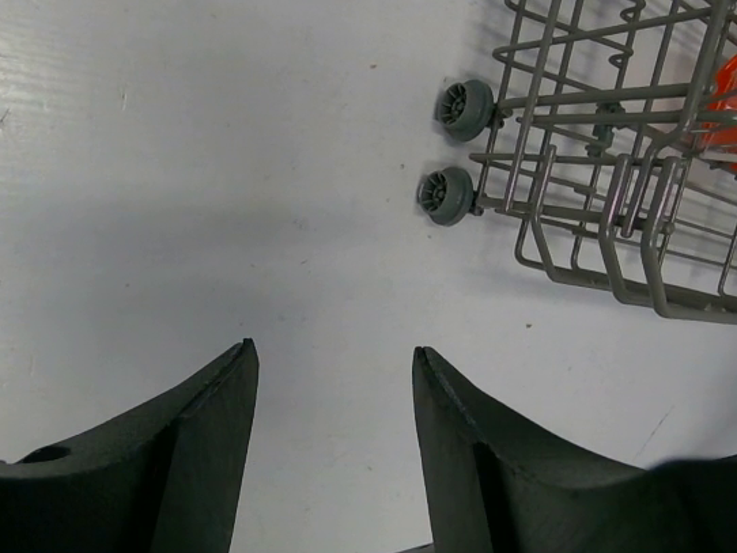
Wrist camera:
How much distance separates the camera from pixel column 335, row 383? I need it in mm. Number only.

334

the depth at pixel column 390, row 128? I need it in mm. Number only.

319

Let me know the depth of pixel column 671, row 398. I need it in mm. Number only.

555

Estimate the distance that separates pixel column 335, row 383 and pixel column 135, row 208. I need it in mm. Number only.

158

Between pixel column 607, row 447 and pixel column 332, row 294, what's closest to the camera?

pixel column 332, row 294

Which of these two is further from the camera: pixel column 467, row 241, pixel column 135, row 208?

pixel column 467, row 241

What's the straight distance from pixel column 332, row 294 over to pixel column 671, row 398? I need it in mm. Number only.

427

